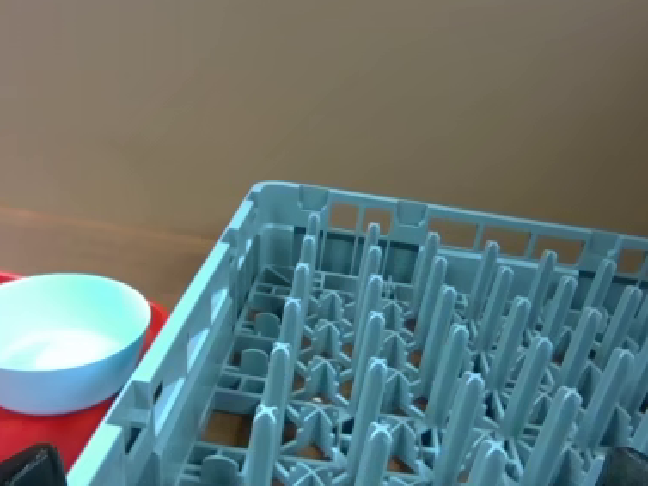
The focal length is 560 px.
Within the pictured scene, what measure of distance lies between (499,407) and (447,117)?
0.31 meters

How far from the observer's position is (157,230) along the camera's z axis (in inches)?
25.26

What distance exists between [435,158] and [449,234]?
0.09 m

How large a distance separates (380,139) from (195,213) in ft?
0.74

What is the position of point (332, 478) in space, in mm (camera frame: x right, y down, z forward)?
(5, 136, 315)

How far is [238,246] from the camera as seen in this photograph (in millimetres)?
412

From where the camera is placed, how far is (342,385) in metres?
0.40

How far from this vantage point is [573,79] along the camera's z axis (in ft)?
1.83

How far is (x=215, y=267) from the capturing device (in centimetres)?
34.9

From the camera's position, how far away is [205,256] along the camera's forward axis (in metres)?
0.60

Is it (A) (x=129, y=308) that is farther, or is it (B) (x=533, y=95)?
(B) (x=533, y=95)

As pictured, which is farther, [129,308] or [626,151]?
[626,151]

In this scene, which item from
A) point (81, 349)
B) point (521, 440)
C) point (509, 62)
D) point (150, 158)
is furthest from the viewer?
point (150, 158)

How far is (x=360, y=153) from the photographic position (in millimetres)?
600

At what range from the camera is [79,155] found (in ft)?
2.05

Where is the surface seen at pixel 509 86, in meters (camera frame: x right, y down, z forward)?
(0.187, -0.157, 0.563)

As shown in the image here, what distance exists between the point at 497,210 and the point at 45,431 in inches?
18.84

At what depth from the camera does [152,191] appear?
0.63m

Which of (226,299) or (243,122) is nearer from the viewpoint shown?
(226,299)

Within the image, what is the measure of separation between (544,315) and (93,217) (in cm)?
50.2

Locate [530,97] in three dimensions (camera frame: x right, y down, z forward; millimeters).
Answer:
(209, -148, 566)

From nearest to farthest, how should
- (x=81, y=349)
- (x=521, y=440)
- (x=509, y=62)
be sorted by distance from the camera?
(x=521, y=440), (x=81, y=349), (x=509, y=62)

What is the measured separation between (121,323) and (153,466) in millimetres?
167
